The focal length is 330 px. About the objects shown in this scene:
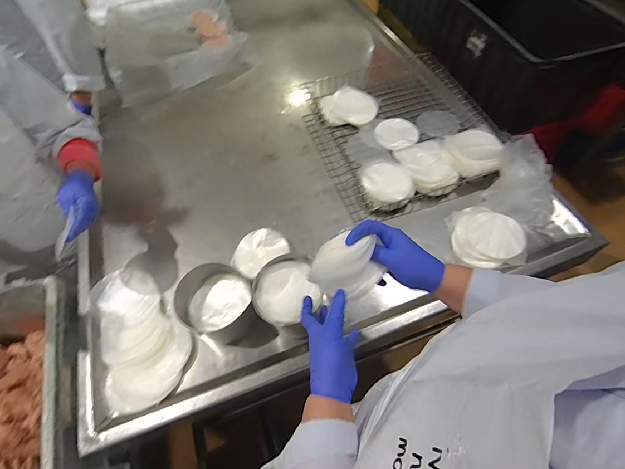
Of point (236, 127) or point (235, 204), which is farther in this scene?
point (236, 127)

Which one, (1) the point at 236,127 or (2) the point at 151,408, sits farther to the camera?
(1) the point at 236,127

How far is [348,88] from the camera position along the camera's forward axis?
100.3 centimetres

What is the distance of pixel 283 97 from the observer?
1.088 metres

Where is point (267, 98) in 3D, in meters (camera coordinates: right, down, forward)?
(-0.149, -0.452, 1.086)

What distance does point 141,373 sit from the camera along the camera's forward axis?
63.2cm

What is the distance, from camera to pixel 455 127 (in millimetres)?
962

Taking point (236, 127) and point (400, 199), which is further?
point (236, 127)

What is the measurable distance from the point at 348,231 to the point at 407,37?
1.329 metres

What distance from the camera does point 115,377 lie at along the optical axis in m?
0.631

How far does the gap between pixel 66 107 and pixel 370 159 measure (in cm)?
76.3

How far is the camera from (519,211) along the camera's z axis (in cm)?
78.6

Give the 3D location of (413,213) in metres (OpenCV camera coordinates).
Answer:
(0.256, -0.053, 0.830)

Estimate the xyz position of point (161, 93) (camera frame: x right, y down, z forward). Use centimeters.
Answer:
(-49.8, -46.5, 108.2)

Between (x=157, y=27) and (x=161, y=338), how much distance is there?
4.231 ft

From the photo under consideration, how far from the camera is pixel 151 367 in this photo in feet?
2.091

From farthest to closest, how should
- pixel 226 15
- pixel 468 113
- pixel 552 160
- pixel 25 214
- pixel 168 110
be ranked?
pixel 552 160 → pixel 226 15 → pixel 168 110 → pixel 468 113 → pixel 25 214

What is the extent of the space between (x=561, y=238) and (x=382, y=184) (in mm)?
440

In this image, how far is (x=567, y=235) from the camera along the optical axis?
2.530ft

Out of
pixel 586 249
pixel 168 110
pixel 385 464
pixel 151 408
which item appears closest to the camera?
pixel 385 464

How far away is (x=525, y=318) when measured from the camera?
261 millimetres

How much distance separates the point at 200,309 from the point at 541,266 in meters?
0.733

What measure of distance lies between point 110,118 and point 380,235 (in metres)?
1.061
